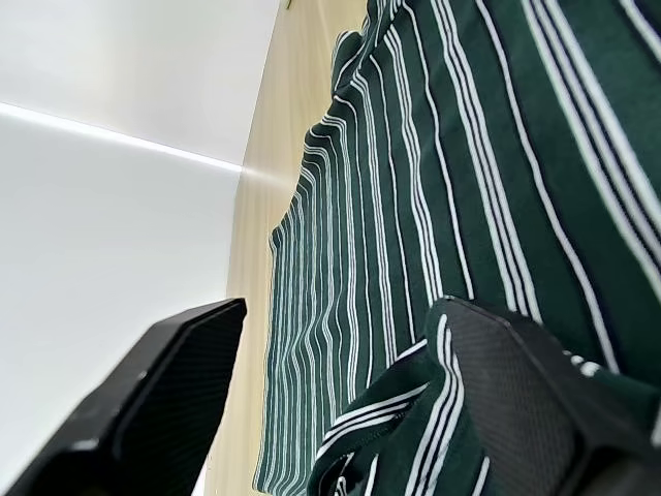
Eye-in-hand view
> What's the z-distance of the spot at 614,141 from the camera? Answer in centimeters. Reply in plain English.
Depth: 8.6 cm.
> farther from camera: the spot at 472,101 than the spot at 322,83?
no
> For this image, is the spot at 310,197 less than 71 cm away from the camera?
yes
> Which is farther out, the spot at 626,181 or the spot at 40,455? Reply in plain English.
The spot at 626,181 lies farther out.
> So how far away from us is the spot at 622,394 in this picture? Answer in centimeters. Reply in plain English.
The depth is 6.9 cm.
